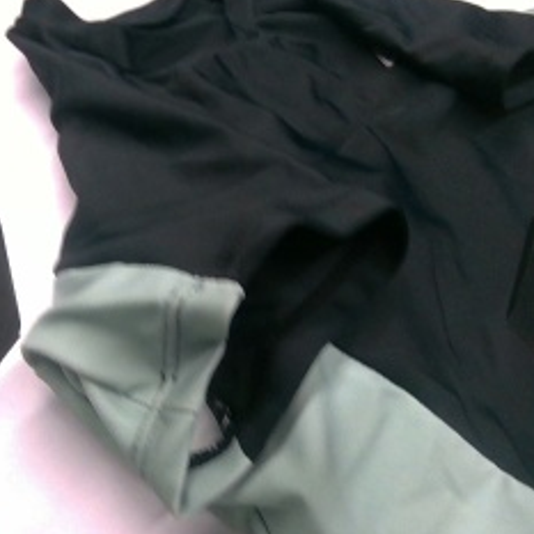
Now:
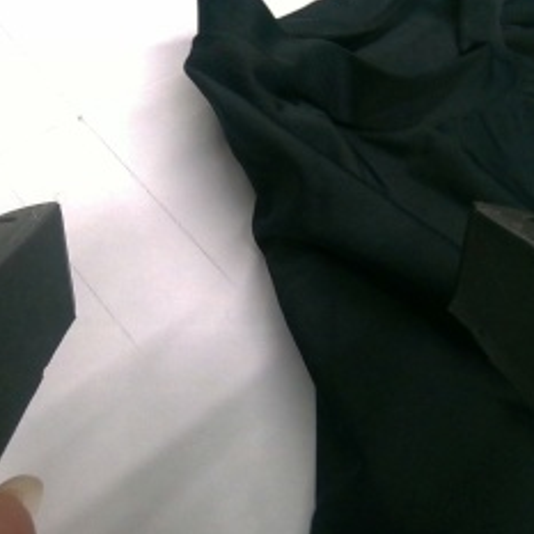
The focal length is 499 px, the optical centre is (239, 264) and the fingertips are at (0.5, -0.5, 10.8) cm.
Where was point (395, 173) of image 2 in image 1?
[157, 91]
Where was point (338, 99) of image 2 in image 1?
[118, 53]
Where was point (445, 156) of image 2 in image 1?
[187, 78]
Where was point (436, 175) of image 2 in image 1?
[182, 89]
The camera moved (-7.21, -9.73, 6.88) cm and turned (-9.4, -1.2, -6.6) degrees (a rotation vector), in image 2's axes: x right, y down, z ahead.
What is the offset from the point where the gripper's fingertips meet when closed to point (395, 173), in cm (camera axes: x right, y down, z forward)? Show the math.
Match in image 1: (157, 91)
Lens distortion: small
Corrected for the turn = (157, 91) rotated by (9.4, 1.2, 6.6) degrees = (189, -15)
Disparity in x = 189 - 395 = -206 px
Pixels from centre = 189 - 239 = -50 px
Depth = (focal length * move right - pixels from centre * move ahead) / disparity = (499 * (-7.21) - (-50) * 6.88) / (-206) = (-3597.79 - (-344)) / (-206) = -3253.79 / (-206) = 15.8 cm
Right of the camera = (x - centre x) * depth / focal length = (395 - 239) * 15.8 / 499 = 4.9 cm
Down from the camera = (y - centre y) * depth / focal length = (173 - 264) * 15.8 / 499 = -2.9 cm
Offset = (right, down, depth) - fingertips = (4.9, -2.9, 15.8) - (0.5, -0.5, 10.8) = (4.4, -2.4, 5.0) cm
If I closed now, would that point be between the fingertips? no
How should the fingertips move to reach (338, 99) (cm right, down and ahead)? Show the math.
Match in image 1: (118, 53)
Lens distortion: small
Corrected for the turn = (118, 53) rotated by (9.4, 1.2, 6.6) degrees = (151, -64)
Disparity in x = 151 - 338 = -187 px
Pixels from centre = 151 - 239 = -88 px
Depth = (focal length * move right - pixels from centre * move ahead) / disparity = (499 * (-7.21) - (-88) * 6.88) / (-187) = (-3597.79 - (-605.44)) / (-187) = -2992.35 / (-187) = 16.0 cm
Right of the camera = (x - centre x) * depth / focal length = (338 - 239) * 16.0 / 499 = 3.2 cm
Down from the camera = (y - centre y) * depth / focal length = (99 - 264) * 16.0 / 499 = -5.3 cm
Offset = (right, down, depth) - fingertips = (3.2, -5.3, 16.0) - (0.5, -0.5, 10.8) = (2.7, -4.8, 5.2) cm
If I closed now, would that point be between the fingertips? no
